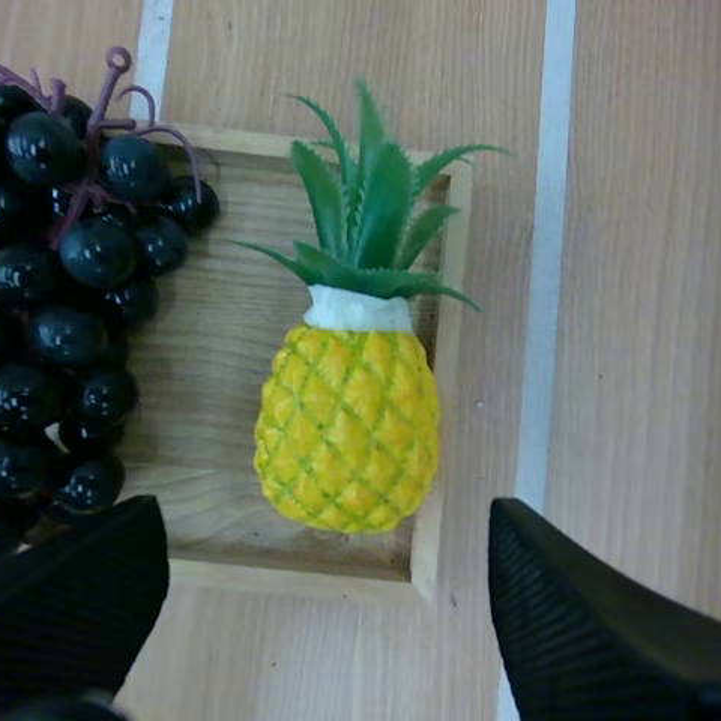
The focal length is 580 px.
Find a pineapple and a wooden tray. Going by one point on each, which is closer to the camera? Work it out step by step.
Pineapple: pixel (347, 427), depth ~ 15.9 cm
Wooden tray: pixel (200, 361), depth ~ 21.6 cm
Compare the depths: 15.9 < 21.6
Closer to the camera: pineapple
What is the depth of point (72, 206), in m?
0.191
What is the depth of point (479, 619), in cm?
22.3
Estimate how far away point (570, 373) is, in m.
0.228
